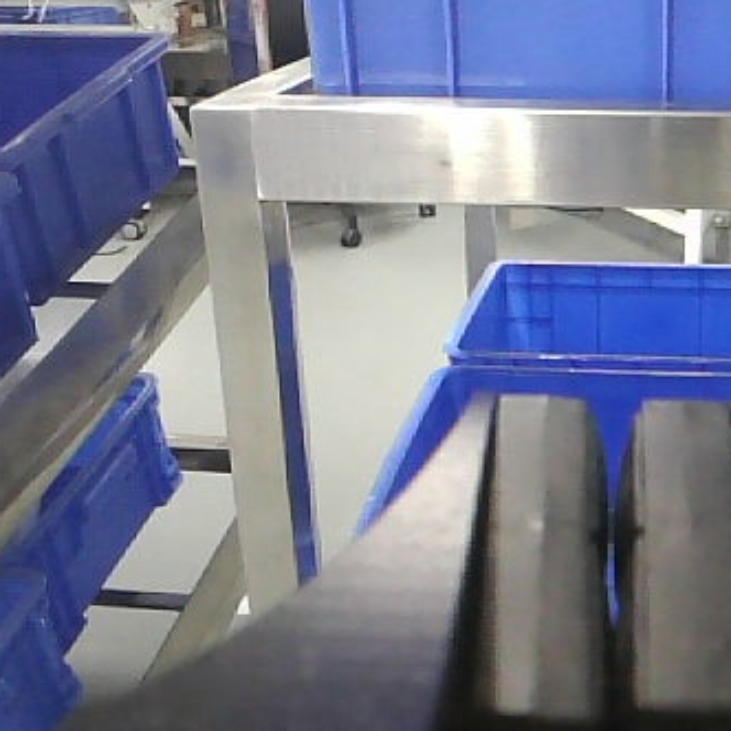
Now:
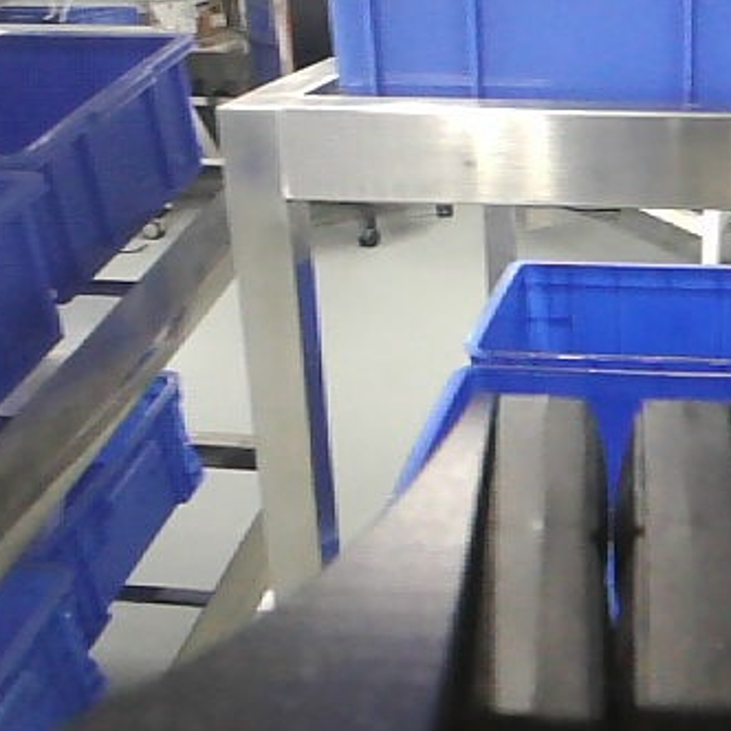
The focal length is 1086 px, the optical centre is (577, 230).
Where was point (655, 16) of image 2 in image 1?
[632, 15]
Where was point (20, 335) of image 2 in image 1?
out of view
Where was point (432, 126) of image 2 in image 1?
[409, 126]
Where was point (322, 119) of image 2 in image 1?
[296, 120]
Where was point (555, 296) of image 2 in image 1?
[537, 295]
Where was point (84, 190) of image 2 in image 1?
[59, 191]
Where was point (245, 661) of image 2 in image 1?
on the gripper
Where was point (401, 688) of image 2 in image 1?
on the gripper
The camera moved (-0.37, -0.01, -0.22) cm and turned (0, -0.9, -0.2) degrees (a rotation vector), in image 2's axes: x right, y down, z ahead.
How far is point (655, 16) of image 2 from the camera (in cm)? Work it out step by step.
Same point in image 1: (632, 15)
Lens distortion: small
Without the rotation = (632, 15) rotated by (0, 0.9, 0.2) degrees = (650, 15)
Shift in x = 650 − 655 = -5 px, too small to triangulate
Depth ≈ 67.1 cm
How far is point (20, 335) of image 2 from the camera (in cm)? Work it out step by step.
Same point in image 1: out of view, so can't triangulate
Depth ≈ 95.1 cm
